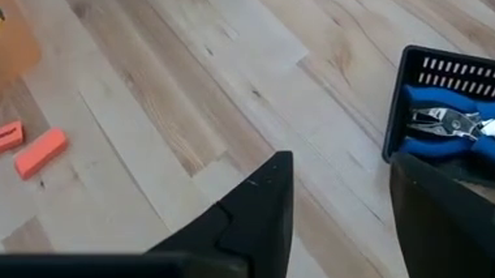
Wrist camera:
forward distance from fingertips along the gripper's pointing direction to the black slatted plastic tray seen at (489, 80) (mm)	259
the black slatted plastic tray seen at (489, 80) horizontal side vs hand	right
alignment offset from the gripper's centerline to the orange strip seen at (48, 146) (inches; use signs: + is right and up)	(-10.6, -5.6)
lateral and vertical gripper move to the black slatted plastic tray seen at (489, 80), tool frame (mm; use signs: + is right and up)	(153, -61)
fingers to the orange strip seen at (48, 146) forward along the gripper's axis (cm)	28.7
